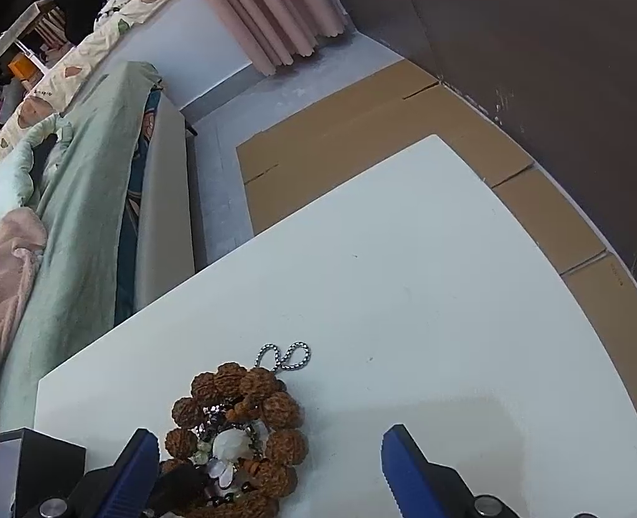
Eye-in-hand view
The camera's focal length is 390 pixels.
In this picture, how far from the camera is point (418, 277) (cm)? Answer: Roughly 20.5 centimeters from the viewpoint.
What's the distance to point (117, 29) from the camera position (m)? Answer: That's 1.235 meters.
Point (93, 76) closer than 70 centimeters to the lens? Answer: no
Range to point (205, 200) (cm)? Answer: It's 123.1 centimeters away.
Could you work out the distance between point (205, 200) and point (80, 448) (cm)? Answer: About 106.9 centimeters, straight-line.
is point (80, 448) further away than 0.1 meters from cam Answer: yes
